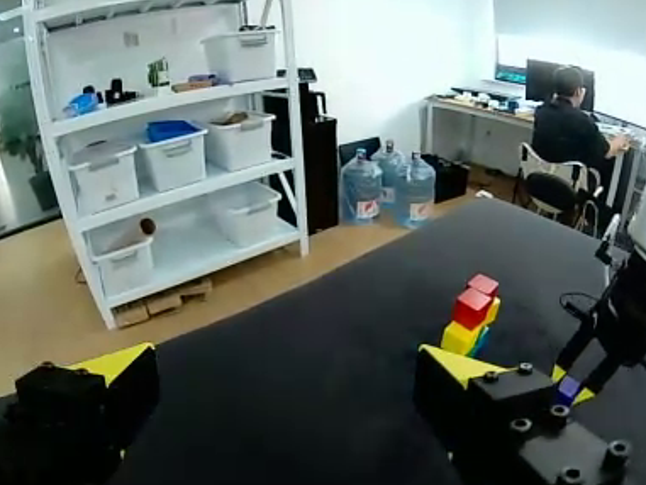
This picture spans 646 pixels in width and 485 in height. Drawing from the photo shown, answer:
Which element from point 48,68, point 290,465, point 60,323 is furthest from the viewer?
point 60,323

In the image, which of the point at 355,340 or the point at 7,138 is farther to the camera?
the point at 7,138

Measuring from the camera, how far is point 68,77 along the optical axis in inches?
49.11

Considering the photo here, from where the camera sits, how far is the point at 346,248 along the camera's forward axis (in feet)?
6.571

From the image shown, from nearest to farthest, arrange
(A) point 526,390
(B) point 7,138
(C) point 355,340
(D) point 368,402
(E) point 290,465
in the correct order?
(A) point 526,390
(E) point 290,465
(D) point 368,402
(C) point 355,340
(B) point 7,138

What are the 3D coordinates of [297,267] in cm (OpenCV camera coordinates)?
(-13.1, 12.8, 185.7)

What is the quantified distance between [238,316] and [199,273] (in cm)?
114.6

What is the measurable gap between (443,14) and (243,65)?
83.31 inches

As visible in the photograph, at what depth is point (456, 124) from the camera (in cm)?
287.5

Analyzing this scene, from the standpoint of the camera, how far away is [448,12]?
2.481 meters

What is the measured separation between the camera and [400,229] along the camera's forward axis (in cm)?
216.7

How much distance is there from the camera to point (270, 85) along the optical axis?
1462mm

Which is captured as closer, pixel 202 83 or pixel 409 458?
pixel 409 458

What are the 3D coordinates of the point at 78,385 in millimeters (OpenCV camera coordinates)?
(-55, 35, 63)

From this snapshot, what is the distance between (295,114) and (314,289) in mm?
1240

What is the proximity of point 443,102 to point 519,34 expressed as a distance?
108.9 cm

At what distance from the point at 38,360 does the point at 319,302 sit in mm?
1454

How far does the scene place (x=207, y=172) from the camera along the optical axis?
5.034 ft

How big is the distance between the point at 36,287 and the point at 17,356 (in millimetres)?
598

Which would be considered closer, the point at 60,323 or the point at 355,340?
the point at 355,340

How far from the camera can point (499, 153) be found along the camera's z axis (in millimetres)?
2733

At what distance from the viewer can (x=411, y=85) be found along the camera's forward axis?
98.78 inches

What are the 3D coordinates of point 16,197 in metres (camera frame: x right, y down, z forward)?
(-2.436, -0.321, 2.060)
